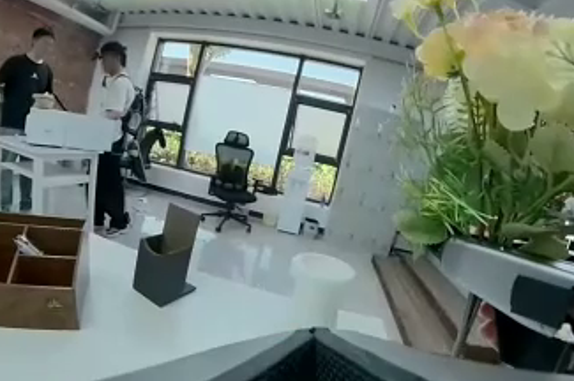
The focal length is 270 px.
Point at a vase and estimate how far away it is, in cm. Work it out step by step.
Location: (318, 281)
Endpoints: (294, 290), (347, 290)
Apparent span = 347 - 294 = 53 px
True span: about 5.0 cm
Distance from the camera = focal length * true span / apparent span = 270 * 5.0 / 53 = 25.5 cm
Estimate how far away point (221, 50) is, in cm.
370.0
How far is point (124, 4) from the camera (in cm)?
308.1
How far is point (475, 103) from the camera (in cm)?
12.1
